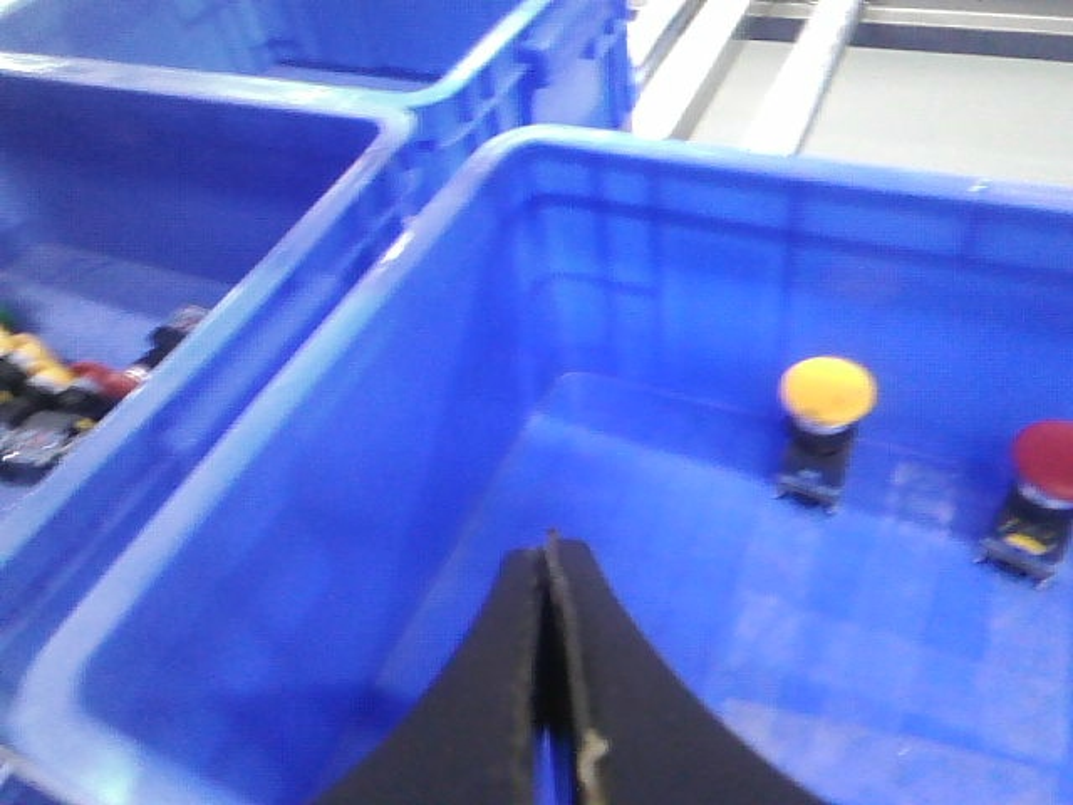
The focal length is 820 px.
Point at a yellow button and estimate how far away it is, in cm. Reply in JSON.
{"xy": [825, 389], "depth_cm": 36.9}
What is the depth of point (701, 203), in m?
0.38
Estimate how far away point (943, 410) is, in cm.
40.0
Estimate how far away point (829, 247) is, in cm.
36.5
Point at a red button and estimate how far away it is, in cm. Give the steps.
Position in the image: (1045, 443)
Opposite edges: (1042, 421), (1042, 492)
Span in pixels = 492 - 421 = 71 px
Actual span ~ 3.0 cm
Distance = focal length * actual span / span in pixels = 820 * 3.0 / 71 = 34.6 cm
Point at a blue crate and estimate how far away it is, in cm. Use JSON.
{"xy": [582, 326], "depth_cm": 47.1}
